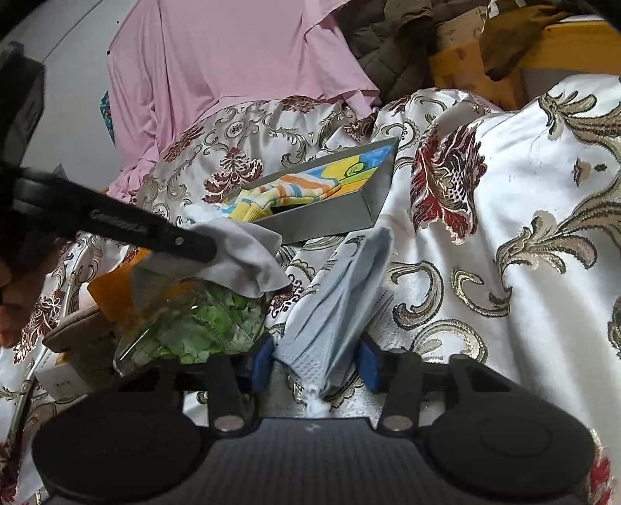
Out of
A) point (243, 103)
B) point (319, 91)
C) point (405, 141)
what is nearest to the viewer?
point (405, 141)

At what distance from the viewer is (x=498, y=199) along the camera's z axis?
143 mm

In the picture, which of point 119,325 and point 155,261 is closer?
point 155,261

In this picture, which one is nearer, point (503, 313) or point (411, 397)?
point (411, 397)

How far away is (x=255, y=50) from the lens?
2.724ft

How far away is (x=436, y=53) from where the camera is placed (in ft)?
1.49

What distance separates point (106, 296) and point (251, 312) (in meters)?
0.13

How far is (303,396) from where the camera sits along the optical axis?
0.14 meters

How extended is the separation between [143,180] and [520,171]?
1039 millimetres

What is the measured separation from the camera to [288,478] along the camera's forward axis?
40 mm

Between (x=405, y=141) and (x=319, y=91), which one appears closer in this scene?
(x=405, y=141)

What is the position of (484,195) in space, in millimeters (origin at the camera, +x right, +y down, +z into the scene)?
(109, -47, 155)

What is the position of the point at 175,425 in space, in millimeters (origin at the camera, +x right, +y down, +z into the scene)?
(-29, 33, 49)

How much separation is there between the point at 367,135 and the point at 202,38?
861mm

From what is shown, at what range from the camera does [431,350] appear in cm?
14.3

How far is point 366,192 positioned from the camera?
0.25 meters

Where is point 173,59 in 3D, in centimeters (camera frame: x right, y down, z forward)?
(-58.6, -87.7, 85.3)

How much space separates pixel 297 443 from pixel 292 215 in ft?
0.81

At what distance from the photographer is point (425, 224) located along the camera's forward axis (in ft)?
0.67

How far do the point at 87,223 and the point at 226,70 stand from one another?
108.4 centimetres

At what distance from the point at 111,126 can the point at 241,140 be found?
100.0cm

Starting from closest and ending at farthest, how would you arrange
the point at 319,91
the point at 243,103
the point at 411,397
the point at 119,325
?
the point at 411,397 < the point at 119,325 < the point at 243,103 < the point at 319,91

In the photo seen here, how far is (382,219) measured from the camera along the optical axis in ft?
0.84
